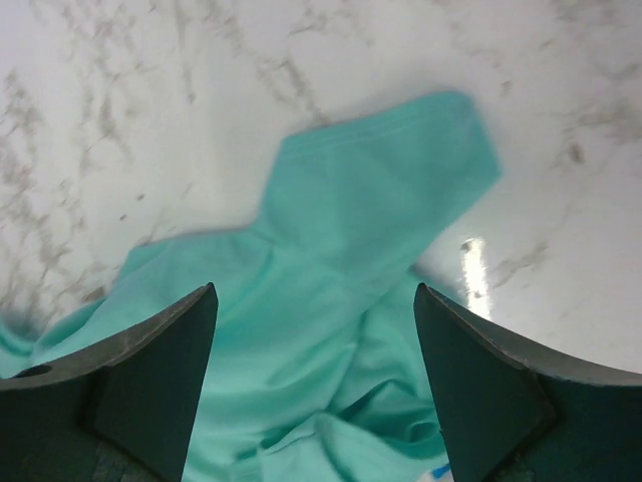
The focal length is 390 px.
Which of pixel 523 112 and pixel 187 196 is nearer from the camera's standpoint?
pixel 523 112

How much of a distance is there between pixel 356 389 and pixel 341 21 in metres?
0.234

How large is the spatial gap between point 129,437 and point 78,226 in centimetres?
28.0

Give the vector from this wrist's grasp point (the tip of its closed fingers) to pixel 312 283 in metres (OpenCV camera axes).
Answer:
(-0.002, 0.005, 0.094)

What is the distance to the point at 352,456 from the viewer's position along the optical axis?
0.244 m

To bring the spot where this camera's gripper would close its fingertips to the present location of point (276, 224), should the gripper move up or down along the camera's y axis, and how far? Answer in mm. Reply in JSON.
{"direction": "up", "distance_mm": 32}

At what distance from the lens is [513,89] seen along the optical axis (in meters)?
0.227

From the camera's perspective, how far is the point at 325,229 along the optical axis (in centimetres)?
24.2

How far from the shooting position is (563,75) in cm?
22.1

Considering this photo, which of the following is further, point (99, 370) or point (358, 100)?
point (358, 100)

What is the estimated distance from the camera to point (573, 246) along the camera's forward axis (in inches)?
9.06

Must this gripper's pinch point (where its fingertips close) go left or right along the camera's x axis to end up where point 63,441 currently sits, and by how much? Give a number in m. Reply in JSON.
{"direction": "left", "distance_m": 0.039}

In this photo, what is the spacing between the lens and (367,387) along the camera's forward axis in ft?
0.833

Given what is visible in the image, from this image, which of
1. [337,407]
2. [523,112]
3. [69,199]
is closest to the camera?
[523,112]

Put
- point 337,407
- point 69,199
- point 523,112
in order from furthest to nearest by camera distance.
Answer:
point 69,199, point 337,407, point 523,112

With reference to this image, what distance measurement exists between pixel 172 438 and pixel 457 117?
0.203 metres

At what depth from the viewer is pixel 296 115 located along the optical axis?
0.259 m

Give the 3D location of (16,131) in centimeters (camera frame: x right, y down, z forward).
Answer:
(-24.4, -8.9, 31.3)

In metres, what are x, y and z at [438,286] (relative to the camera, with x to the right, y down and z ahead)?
(0.077, 0.029, 0.251)

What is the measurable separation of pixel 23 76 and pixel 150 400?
333 mm

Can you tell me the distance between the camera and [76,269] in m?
0.316

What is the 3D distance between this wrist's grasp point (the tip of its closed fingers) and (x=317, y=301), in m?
0.093

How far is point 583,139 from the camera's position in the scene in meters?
0.222

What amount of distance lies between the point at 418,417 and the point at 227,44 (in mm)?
276

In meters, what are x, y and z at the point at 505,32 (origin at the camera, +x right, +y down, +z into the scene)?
(0.108, -0.121, 0.225)

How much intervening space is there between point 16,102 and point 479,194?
354mm

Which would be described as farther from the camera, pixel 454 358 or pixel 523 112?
pixel 523 112
